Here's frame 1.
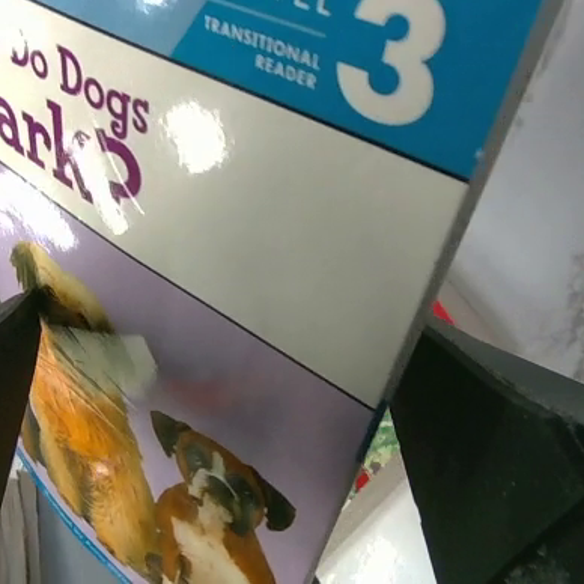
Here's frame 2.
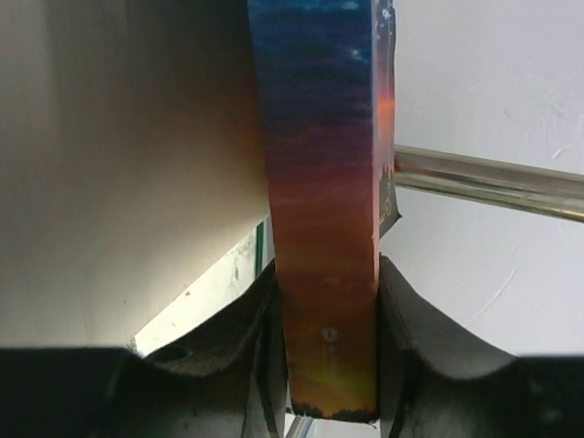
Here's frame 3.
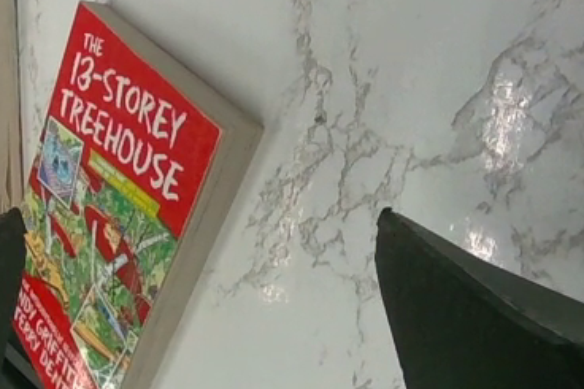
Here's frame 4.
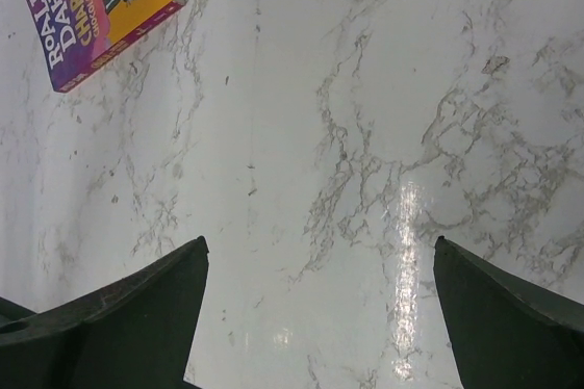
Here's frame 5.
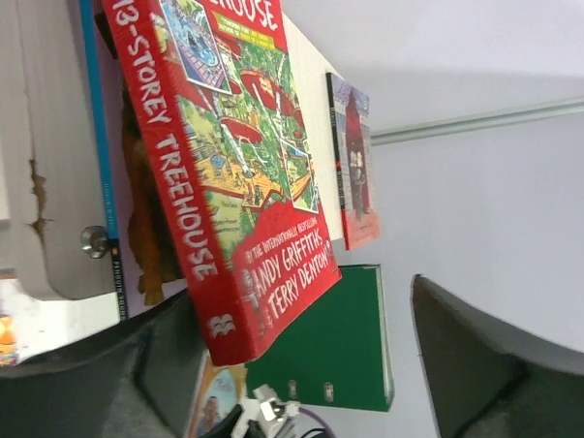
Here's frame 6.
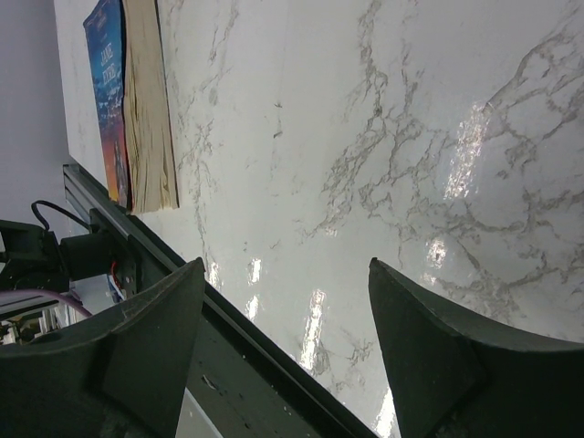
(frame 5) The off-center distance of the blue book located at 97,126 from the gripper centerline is 7.9 centimeters left.
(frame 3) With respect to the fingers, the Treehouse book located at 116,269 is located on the left.
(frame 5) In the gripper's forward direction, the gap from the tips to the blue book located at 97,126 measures 3.8 centimeters.
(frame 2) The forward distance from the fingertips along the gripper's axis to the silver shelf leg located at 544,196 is 8.1 centimeters.
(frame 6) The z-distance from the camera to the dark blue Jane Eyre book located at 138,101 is 32.4 centimeters.
